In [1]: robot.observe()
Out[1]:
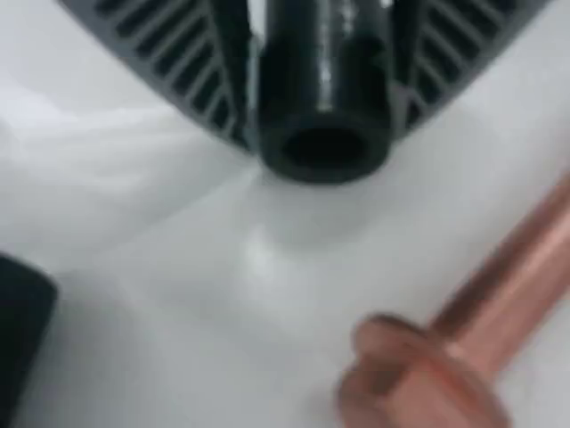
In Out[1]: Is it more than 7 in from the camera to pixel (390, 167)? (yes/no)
No

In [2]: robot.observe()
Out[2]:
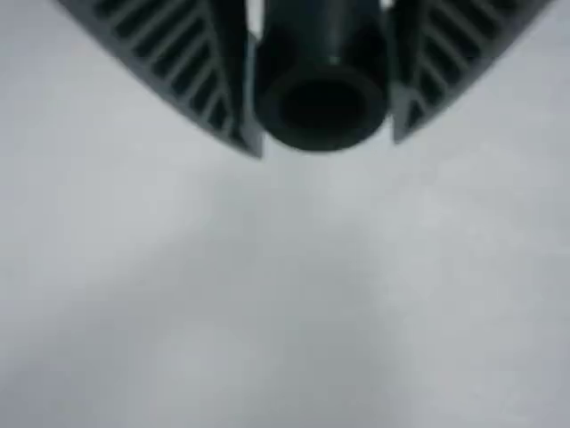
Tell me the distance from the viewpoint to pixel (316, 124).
4 in

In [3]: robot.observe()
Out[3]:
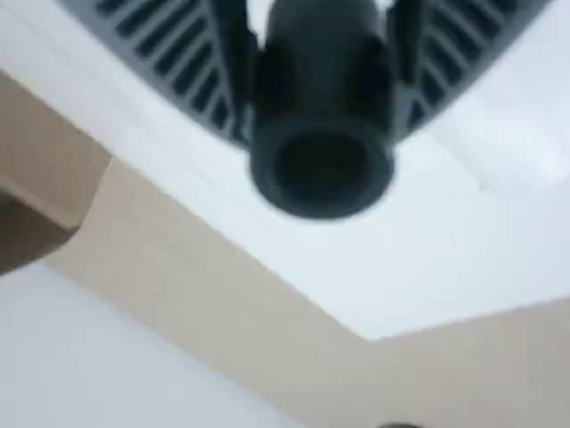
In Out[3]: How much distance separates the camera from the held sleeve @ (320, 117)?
4 in

